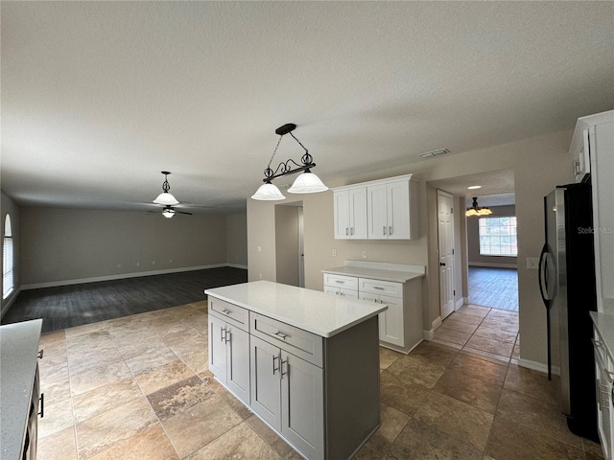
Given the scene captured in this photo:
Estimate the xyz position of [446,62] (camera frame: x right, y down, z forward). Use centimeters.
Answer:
(83, -99, 147)

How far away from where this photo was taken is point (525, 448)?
173 cm

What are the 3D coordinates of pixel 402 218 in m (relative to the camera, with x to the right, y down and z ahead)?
(1.28, -0.15, 3.34)

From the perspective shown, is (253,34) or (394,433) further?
(394,433)

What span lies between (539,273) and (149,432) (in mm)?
3651

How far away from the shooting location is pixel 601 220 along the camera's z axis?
1728 millimetres

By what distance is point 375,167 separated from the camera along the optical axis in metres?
3.79

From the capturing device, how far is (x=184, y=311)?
5.03 metres

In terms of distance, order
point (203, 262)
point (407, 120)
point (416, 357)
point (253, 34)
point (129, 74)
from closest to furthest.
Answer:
point (253, 34) < point (129, 74) < point (407, 120) < point (416, 357) < point (203, 262)

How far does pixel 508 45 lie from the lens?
4.41ft

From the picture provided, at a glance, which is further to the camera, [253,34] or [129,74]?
[129,74]

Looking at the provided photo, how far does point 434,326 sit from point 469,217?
847 cm

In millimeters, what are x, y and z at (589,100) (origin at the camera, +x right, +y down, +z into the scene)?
(2197, -1011, 1931)

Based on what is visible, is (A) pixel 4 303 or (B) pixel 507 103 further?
(A) pixel 4 303

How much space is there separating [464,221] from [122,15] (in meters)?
5.68

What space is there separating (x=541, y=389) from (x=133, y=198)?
8.14 meters

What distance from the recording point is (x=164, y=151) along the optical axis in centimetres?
295

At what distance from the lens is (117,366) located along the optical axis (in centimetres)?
298

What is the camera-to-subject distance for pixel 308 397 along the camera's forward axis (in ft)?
5.27

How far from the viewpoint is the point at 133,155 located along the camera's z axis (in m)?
3.06

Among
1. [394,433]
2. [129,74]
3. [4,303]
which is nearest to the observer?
[129,74]

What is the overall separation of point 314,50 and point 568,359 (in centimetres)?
280

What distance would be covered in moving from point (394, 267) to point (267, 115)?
9.25ft
